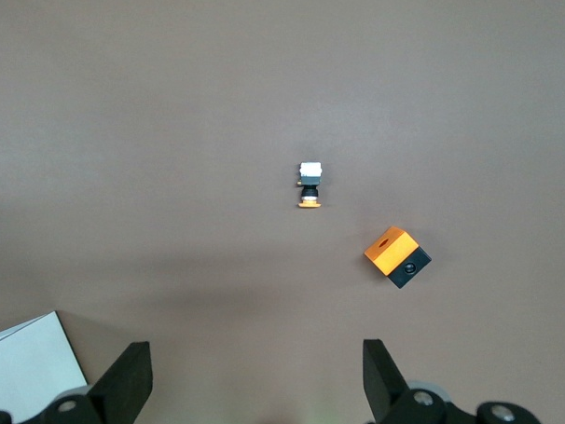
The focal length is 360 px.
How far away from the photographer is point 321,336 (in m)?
0.671

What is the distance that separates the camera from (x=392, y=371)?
0.120m

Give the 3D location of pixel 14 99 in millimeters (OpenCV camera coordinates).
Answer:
(-482, -203, 642)

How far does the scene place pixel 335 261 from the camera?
0.657 metres

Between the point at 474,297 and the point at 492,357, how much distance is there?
122mm

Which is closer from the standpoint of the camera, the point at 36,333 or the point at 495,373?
the point at 36,333

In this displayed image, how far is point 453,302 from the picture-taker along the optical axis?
0.659 metres

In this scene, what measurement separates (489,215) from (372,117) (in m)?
0.274

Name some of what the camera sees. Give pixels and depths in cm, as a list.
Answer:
- yellow-capped button [309, 185]: 62.3 cm

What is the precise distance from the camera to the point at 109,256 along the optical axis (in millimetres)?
665

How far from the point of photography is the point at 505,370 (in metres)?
0.669

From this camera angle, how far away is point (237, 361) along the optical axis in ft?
2.227

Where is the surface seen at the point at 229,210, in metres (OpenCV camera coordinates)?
(-0.095, -0.003, 0.652)

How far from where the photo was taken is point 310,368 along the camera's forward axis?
0.677 m

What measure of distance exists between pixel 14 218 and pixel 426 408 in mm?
779

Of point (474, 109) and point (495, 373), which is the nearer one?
point (474, 109)

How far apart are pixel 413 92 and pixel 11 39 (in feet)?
2.335
